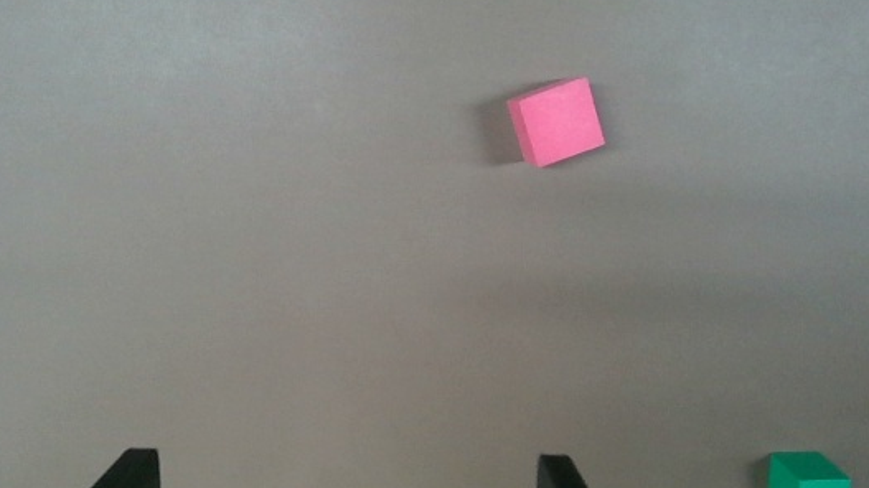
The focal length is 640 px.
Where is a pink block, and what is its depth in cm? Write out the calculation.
Position in the image: (554, 117)
Edges: (547, 88), (567, 157)
Size in the image = √((567 - 547)² + (157 - 88)²) = 72 px
Real size ≈ 6.0 cm
Distance = focal length × real size / size in the image = 640 × 6.0 / 72 = 53.3 cm
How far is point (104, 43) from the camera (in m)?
0.585
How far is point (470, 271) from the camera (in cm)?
62.7
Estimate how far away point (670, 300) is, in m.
0.629
